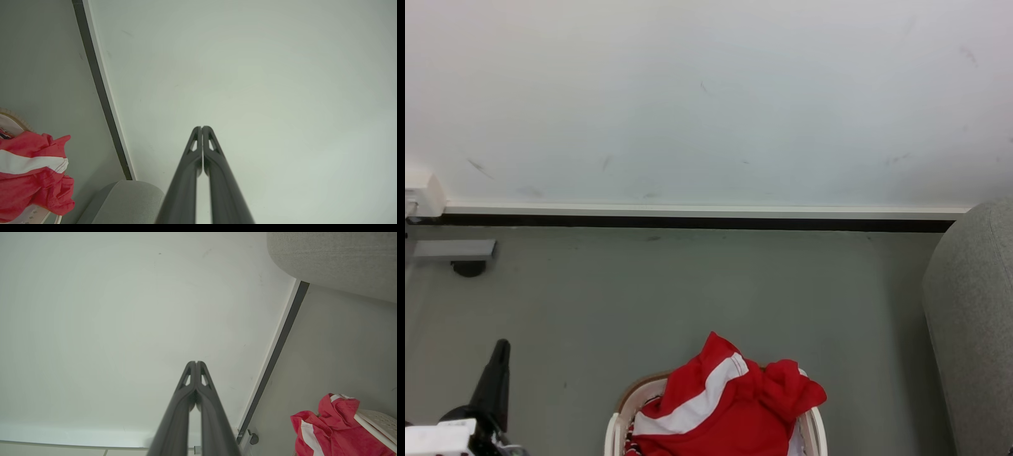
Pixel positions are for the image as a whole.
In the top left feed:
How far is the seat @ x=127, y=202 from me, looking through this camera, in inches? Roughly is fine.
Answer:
24
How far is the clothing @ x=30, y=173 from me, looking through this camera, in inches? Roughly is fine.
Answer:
12
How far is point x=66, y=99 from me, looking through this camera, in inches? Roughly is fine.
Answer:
21
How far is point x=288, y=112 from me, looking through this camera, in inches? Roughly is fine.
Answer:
28
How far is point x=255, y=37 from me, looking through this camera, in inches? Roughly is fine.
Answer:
22
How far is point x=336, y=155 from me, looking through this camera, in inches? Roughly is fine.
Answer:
32
